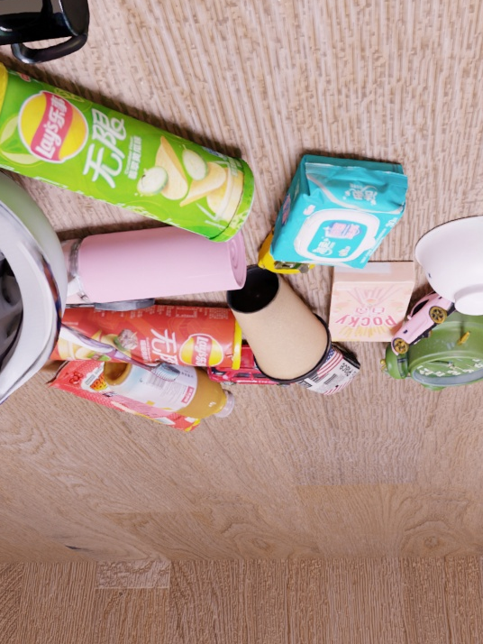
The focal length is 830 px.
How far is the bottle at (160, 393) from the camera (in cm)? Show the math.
Edges: (103, 370), (234, 402)
True size parallel to the image plane ~ 16.9 cm
Apparent size = sqrt((234 - 103)**2 + (402 - 370)**2) = 135 px
Depth = focal length * true size / apparent size = 830 * 16.9 / 135 = 103.9 cm
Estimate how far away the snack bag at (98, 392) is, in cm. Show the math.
Edges: (57, 370), (200, 422)
True size parallel to the image plane ~ 20.1 cm
Apparent size = sqrt((200 - 57)**2 + (422 - 370)**2) = 152 px
Depth = focal length * true size / apparent size = 830 * 20.1 / 152 = 109.8 cm
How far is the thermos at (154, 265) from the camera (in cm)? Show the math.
Edges: (68, 271), (245, 253)
True size parallel to the image plane ~ 16.7 cm
Apparent size = sqrt((245 - 68)**2 + (271 - 253)**2) = 178 px
Depth = focal length * true size / apparent size = 830 * 16.7 / 178 = 77.9 cm
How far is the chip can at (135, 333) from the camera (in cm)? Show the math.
Edges: (60, 329), (242, 338)
True size parallel to the image plane ~ 20.5 cm
Apparent size = sqrt((242 - 60)**2 + (338 - 329)**2) = 182 px
Depth = focal length * true size / apparent size = 830 * 20.5 / 182 = 93.5 cm
